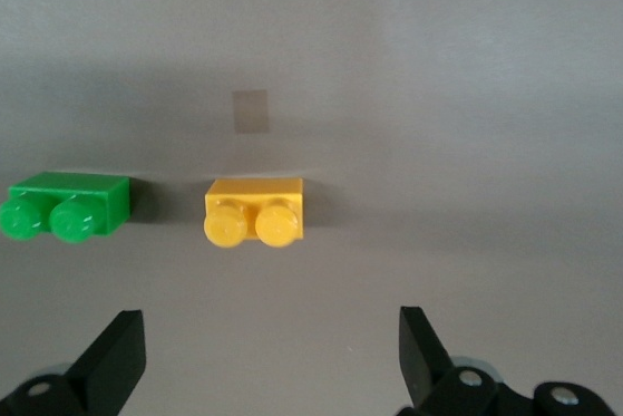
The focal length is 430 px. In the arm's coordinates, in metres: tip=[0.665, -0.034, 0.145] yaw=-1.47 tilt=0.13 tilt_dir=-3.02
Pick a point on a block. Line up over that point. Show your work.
Block: at (246, 209)
Spot straight below the gripper: (283, 219)
Gap right in the image ≈ -0.024 m
Gap up in the image ≈ 0.000 m
Image right, in the arm's axes = (cos(yaw), sin(yaw)) = (cos(-1.47), sin(-1.47)) = (0.101, -0.995)
Image up, in the arm's axes = (-sin(yaw), cos(yaw)) = (0.995, 0.101)
Move = gap right × image right + gap up × image up = -0.024 × (0.101, -0.995) + 0.000 × (0.995, 0.101) = (-0.002, 0.024) m
Goal = tip + move = (0.665, -0.034) + (-0.002, 0.024) = (0.663, -0.010) m
Distance to move = √((-0.002)² + 0.024²) = 0.024 m
Already lined up (within 0.02 m)? 0.024 ≥ 0.02, so no
